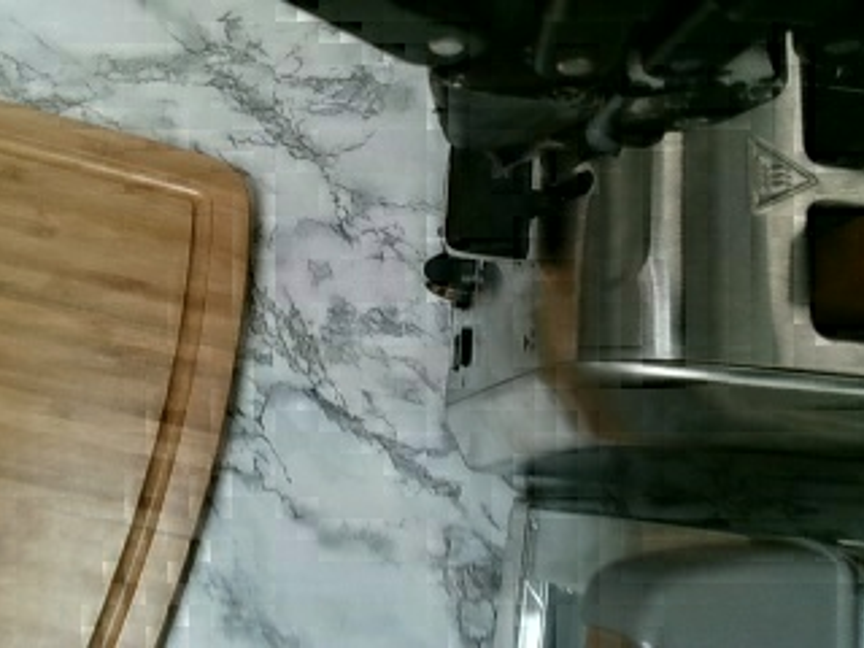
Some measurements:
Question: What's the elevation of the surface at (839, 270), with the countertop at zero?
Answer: about 18.8 cm

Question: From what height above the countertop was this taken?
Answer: about 39.1 cm

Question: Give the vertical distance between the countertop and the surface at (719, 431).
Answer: about 16.7 cm

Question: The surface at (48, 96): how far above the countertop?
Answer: about 0.0 cm

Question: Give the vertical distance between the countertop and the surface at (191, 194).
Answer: about 1.8 cm

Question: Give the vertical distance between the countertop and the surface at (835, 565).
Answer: about 20.8 cm

